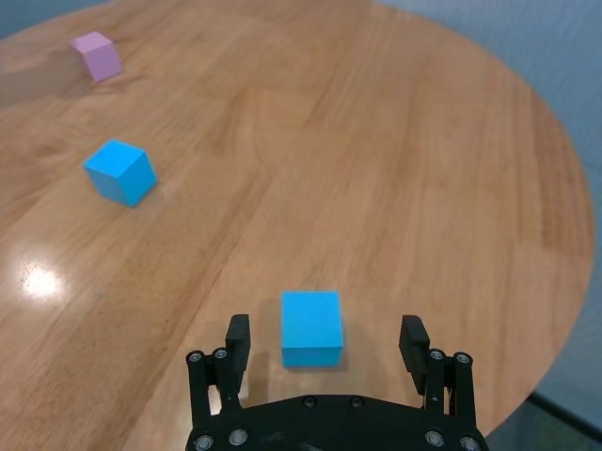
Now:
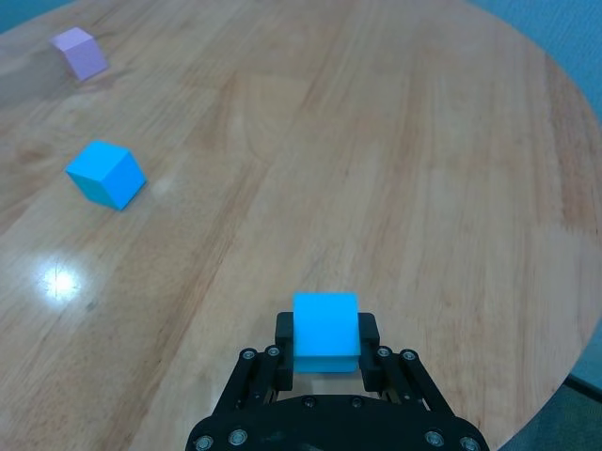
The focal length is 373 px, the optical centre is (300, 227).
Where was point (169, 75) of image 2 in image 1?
[182, 83]
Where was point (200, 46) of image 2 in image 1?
[212, 58]
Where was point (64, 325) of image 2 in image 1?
[73, 311]
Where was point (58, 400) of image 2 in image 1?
[66, 382]
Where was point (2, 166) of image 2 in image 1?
[16, 158]
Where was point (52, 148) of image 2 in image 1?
[66, 144]
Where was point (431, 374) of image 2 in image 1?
hidden
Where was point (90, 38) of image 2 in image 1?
[109, 42]
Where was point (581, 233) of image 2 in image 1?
[558, 254]
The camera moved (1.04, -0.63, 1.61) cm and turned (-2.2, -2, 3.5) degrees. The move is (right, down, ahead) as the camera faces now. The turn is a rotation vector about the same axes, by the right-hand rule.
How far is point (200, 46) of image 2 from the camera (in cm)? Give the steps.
Match in image 1: (212, 58)
Lens distortion: small
Corrected for the turn = (212, 58) rotated by (2.2, 2, -3.5) degrees = (214, 47)
Shift in x = 214 − 200 = 14 px
Pixels from centre = 214 − 300 = -86 px
Depth = (focal length × move right − pixels from centre × move ahead) ÷ shift = (373 × 1.04 − (-86) × 1.61) ÷ 14 = (387.92 − (-138.46)) ÷ 14 = 526.38 ÷ 14 = 37.6 cm
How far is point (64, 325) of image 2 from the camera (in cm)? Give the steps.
Match in image 1: (73, 311)
Lens distortion: small
Corrected for the turn = (73, 311) rotated by (2.2, 2, -3.5) degrees = (97, 307)
Shift in x = 97 − 64 = 33 px
Pixels from centre = 97 − 300 = -203 px
Depth = (focal length × move right − pixels from centre × move ahead) ÷ shift = (373 × 1.04 − (-203) × 1.61) ÷ 33 = (387.92 − (-326.83)) ÷ 33 = 714.75 ÷ 33 = 21.7 cm
